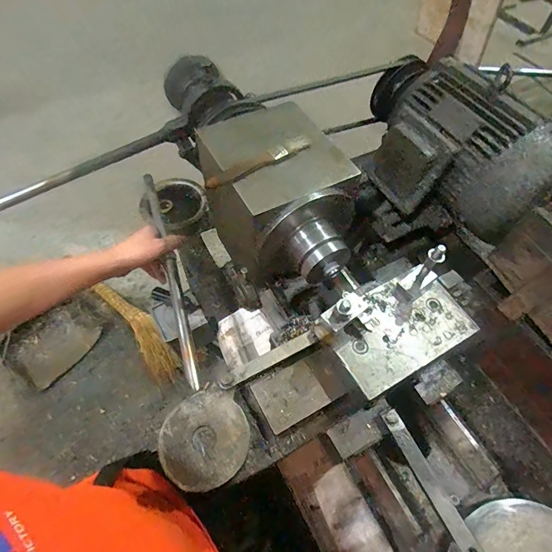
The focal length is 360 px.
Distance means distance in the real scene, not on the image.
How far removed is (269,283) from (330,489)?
30.6 centimetres

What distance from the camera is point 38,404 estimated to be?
128.5 cm

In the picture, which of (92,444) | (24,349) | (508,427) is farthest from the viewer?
(24,349)

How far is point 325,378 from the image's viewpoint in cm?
45.6

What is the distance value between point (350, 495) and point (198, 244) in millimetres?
522

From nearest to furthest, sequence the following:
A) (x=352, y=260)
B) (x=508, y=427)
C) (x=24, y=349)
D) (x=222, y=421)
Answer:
(x=222, y=421), (x=508, y=427), (x=352, y=260), (x=24, y=349)

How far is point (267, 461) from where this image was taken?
1.393ft

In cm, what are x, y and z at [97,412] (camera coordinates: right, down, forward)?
(-63.5, 48.3, 128.3)

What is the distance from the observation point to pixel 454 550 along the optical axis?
0.380 metres

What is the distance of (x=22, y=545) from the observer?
207 millimetres

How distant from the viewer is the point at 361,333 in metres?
0.450

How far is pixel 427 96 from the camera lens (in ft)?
1.999

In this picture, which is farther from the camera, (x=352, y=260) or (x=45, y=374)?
(x=45, y=374)

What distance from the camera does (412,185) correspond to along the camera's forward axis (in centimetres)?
59.5

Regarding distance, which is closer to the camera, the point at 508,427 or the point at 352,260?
the point at 508,427

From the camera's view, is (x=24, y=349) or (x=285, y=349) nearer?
(x=285, y=349)

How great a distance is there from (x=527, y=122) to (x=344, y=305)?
0.422m

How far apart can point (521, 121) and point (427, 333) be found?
0.365 m

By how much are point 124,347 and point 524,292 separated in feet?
4.304

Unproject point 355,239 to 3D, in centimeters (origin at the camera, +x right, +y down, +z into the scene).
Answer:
(16.3, -7.4, 74.3)

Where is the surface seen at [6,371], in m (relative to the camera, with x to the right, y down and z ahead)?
(-0.994, 0.351, 1.331)

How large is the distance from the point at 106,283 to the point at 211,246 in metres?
0.963

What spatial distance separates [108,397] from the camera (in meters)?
1.310
